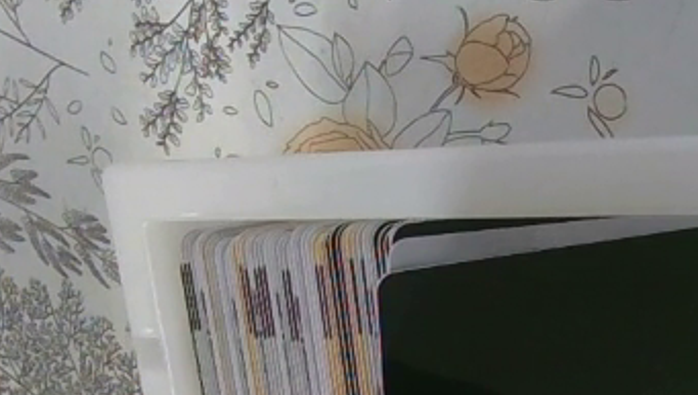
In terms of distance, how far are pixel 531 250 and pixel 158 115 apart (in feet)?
0.521

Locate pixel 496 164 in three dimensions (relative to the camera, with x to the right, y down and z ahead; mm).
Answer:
(21, -5, 126)

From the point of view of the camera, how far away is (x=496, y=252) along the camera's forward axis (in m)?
0.132

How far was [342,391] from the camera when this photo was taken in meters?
0.150

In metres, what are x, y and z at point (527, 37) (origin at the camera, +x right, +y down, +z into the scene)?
(0.040, -0.035, 0.199)

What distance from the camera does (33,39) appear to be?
28.7cm

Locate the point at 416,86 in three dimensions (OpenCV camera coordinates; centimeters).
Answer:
(1.7, -2.6, 21.7)

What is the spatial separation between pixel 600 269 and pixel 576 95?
0.074 metres

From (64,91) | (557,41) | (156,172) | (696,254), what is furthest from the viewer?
(64,91)

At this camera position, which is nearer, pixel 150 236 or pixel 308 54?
pixel 150 236

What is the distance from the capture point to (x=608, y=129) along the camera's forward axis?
19.2 cm

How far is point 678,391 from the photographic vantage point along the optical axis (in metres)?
0.133

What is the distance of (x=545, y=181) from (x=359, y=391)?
0.164 ft

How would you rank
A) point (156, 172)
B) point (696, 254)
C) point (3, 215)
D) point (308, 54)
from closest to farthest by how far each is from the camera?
1. point (696, 254)
2. point (156, 172)
3. point (308, 54)
4. point (3, 215)

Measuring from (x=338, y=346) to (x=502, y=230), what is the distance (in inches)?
1.43

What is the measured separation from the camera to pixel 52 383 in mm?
315

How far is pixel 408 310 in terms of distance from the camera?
13.1cm

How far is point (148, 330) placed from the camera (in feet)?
0.553

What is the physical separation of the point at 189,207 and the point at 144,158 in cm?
11.9

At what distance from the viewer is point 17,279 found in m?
0.315

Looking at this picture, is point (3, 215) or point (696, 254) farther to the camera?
point (3, 215)

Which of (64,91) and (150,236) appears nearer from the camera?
(150,236)

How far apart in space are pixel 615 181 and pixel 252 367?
0.248ft
